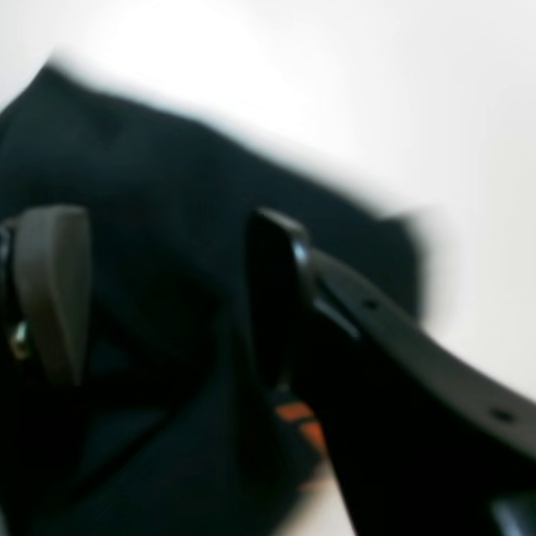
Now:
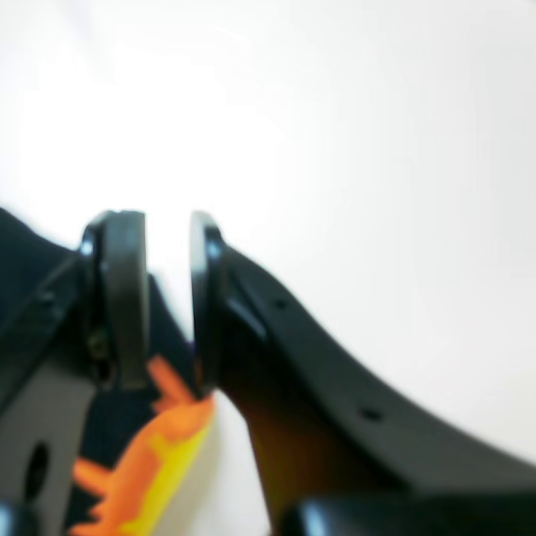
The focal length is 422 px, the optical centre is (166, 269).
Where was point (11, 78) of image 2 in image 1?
[174, 20]
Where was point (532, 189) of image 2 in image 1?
out of view
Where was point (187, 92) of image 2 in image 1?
[360, 60]
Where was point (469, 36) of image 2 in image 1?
out of view
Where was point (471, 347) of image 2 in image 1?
out of view
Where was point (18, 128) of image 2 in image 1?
[178, 76]
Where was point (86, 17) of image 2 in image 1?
out of view
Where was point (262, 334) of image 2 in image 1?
on the gripper
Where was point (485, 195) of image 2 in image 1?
out of view
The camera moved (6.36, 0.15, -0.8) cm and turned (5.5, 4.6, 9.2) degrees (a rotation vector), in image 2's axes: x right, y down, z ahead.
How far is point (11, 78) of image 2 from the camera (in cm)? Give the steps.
Same point in image 1: (174, 20)
Lens distortion: small
Without the rotation = (174, 20) rotated by (-5.5, -4.6, -9.2) degrees = (106, 75)
Parallax in x = 106 - 11 = 95 px
Pixels from centre = 106 - 166 = -60 px
Depth = (focal length × move right - pixels from centre × move ahead) / parallax = (422 × 6.36 - (-60) × (-0.8)) / 95 = (2683.92 - 48) / 95 = 2635.92 / 95 = 27.7 cm
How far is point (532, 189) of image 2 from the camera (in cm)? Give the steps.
Same point in image 1: out of view, so can't triangulate
Depth ≈ 27.7 cm
